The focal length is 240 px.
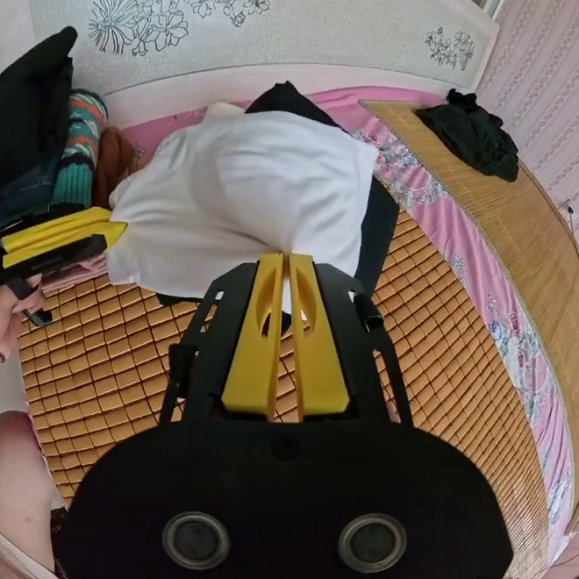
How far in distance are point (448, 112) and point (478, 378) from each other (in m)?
0.914

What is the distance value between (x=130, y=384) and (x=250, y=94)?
73.8 centimetres

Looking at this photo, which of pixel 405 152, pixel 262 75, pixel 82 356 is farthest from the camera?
pixel 405 152

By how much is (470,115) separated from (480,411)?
1.024 m

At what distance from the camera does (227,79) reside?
0.475m

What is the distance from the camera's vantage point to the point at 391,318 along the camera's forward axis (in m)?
0.406

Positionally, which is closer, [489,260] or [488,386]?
[488,386]

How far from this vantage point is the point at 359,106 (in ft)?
2.106

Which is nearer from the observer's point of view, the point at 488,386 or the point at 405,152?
the point at 488,386

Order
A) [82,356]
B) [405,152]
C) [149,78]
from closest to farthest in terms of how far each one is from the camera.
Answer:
[82,356] → [149,78] → [405,152]

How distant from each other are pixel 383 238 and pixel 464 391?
0.335m

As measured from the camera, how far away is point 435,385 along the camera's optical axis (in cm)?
37.6

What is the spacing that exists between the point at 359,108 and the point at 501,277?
2.190 ft

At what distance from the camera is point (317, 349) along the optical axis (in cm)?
7.6

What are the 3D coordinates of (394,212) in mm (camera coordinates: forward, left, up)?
(370, -175, 123)

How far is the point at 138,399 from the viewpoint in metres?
0.299

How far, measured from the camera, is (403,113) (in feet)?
2.220

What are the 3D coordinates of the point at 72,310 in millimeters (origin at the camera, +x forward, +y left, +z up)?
(316, 361, -50)

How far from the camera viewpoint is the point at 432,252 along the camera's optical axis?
0.475 metres

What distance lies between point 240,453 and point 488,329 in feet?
1.948

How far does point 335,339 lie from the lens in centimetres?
7.9

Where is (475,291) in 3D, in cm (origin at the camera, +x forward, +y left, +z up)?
(46.3, -41.7, -1.8)

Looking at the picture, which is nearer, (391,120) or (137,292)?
(137,292)
